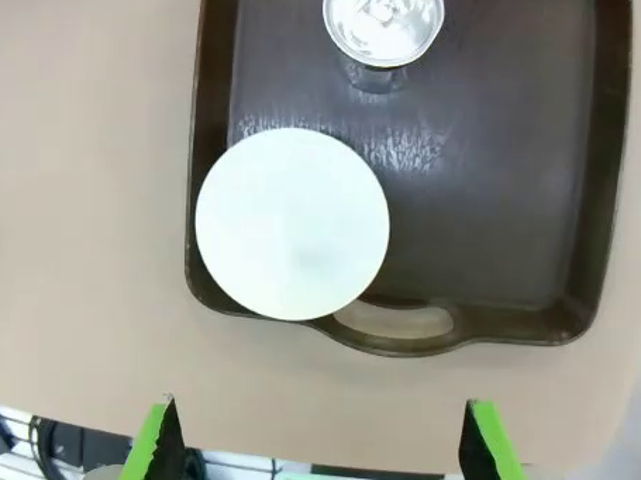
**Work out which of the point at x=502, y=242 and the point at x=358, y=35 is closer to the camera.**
the point at x=358, y=35

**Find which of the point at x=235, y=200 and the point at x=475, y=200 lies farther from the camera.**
the point at x=475, y=200

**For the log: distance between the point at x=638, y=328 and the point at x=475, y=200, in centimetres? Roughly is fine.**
approx. 18 centimetres

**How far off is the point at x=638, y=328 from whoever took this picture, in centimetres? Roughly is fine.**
approx. 35 centimetres

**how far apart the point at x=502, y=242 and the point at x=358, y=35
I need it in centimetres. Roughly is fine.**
approx. 19 centimetres

